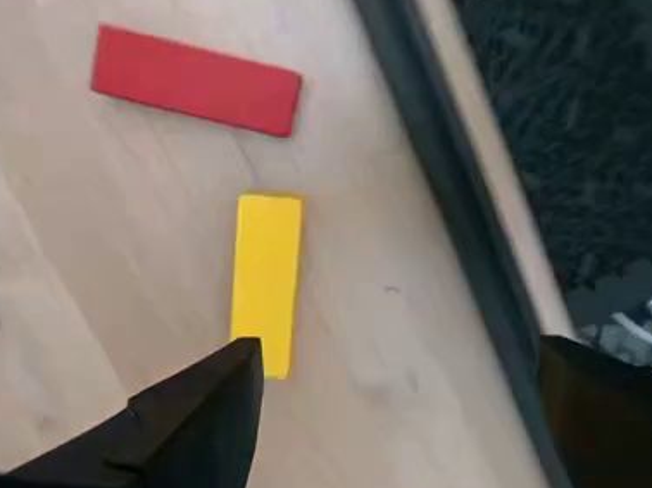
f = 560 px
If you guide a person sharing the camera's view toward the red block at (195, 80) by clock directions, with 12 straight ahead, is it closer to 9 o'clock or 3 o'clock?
9 o'clock
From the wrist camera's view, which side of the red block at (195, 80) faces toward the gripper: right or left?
Right
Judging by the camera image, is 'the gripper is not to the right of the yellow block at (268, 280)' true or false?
False
